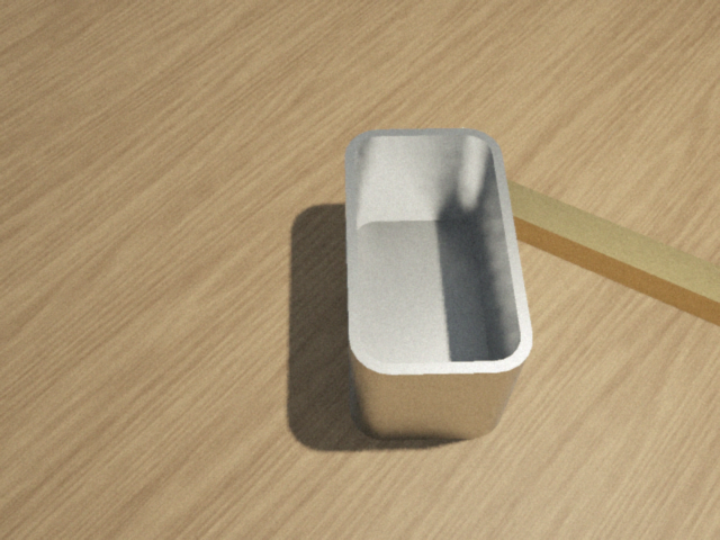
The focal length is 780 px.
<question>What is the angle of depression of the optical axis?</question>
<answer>57°</answer>
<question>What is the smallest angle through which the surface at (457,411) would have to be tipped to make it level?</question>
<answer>90°</answer>
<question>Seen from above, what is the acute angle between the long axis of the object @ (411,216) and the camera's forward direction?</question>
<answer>2°</answer>
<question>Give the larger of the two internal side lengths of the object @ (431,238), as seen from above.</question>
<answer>16.2 cm</answer>
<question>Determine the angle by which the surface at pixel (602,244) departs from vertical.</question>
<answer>90°</answer>
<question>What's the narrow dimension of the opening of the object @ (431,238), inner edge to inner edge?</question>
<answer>8.8 cm</answer>
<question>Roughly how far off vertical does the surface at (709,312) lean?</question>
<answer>0°</answer>
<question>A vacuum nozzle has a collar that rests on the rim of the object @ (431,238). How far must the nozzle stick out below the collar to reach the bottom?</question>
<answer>9.3 cm</answer>
